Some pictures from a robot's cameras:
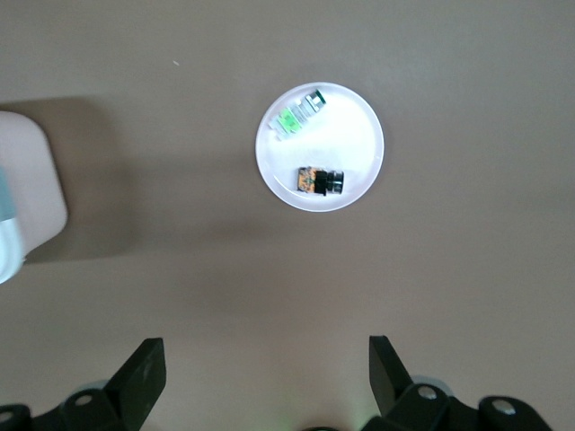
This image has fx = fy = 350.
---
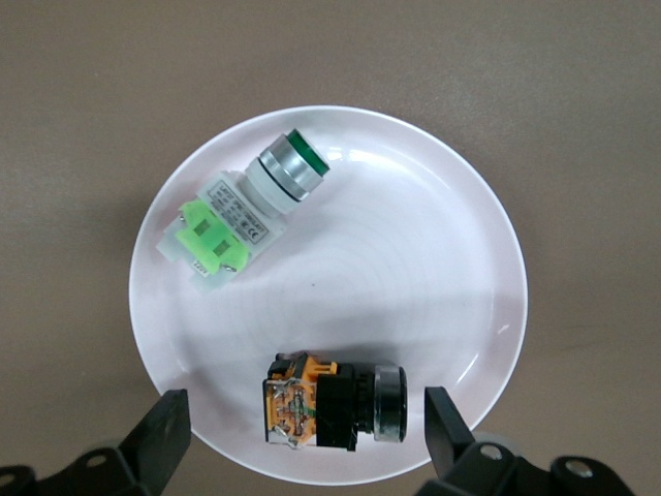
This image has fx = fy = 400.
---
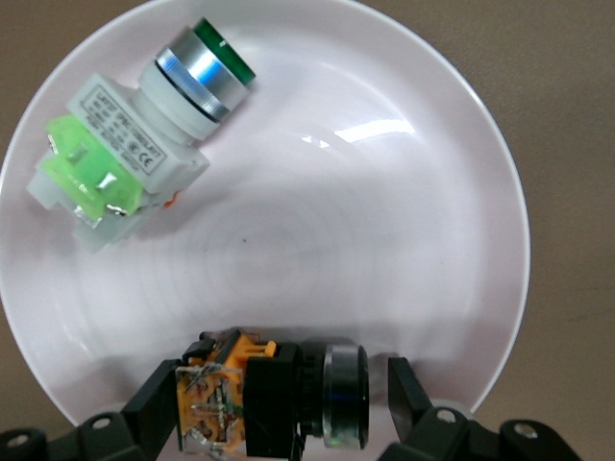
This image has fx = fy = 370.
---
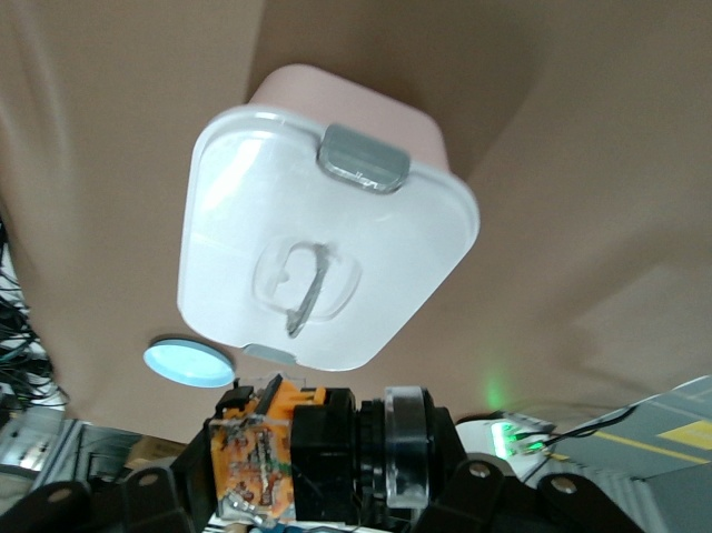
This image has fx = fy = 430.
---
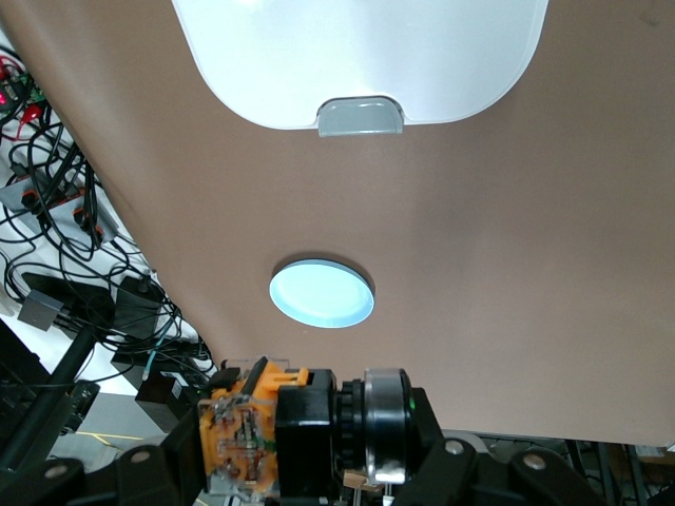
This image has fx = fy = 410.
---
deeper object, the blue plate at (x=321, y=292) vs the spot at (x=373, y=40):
The blue plate at (x=321, y=292)
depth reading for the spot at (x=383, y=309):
74.9 centimeters
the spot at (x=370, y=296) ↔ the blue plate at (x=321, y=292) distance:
8.9 centimeters
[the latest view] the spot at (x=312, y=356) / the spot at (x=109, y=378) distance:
60.5 centimeters
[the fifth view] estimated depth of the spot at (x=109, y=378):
110.3 centimeters
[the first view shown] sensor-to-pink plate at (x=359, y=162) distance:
51.9 centimeters
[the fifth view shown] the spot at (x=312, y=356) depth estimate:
92.1 centimeters
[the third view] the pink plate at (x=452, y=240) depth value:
13.7 centimeters
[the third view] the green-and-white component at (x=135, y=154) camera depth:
11.2 centimeters
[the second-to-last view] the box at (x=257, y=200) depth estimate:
34.2 centimeters
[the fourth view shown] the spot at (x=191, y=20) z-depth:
38.9 centimeters
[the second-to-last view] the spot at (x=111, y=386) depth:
107.2 centimeters
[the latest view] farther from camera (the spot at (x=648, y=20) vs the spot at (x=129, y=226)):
The spot at (x=129, y=226)
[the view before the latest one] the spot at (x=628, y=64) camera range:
38.4 centimeters
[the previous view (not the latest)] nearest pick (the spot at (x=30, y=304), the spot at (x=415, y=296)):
The spot at (x=415, y=296)
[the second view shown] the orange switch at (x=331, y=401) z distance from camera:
18.4 centimeters
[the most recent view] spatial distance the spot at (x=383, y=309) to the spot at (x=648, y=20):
53.2 centimeters
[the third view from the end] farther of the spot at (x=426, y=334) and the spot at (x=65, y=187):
The spot at (x=426, y=334)
